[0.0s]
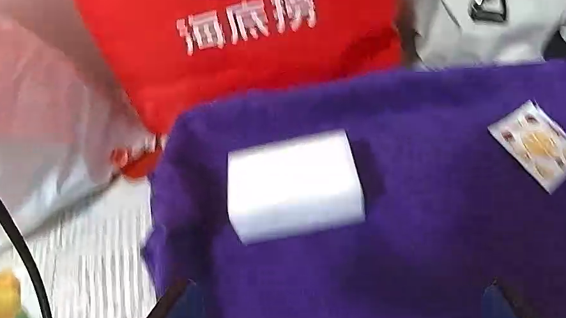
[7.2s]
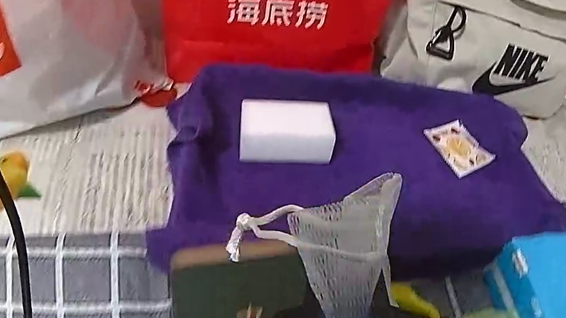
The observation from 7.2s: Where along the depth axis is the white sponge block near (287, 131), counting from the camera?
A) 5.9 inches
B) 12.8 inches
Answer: B)
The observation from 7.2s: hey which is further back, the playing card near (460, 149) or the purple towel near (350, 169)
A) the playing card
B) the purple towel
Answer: A)
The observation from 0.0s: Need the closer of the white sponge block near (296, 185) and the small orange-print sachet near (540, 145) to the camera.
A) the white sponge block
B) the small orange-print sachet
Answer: A)
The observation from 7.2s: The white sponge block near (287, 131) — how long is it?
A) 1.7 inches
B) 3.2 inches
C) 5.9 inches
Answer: B)
